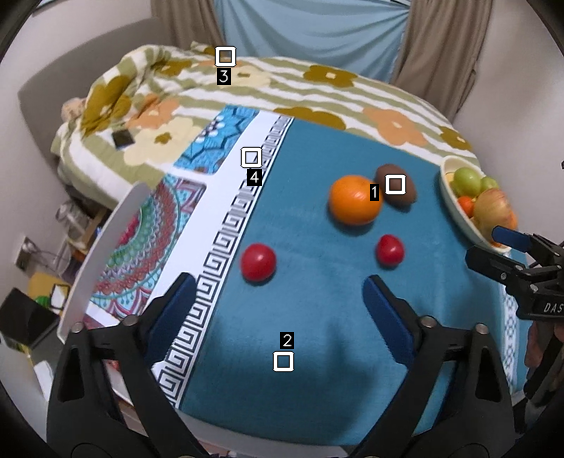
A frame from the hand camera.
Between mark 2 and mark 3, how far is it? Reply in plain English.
The distance from mark 3 to mark 2 is 175.5 centimetres.

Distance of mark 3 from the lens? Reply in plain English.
Mark 3 sits 125.3 centimetres from the camera.

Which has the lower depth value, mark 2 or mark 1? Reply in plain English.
The nearer to the camera, of mark 2 and mark 1, is mark 2.

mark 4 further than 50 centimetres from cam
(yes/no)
No.

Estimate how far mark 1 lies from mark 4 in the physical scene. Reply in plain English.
The straight-line distance between mark 4 and mark 1 is 19.0 centimetres.

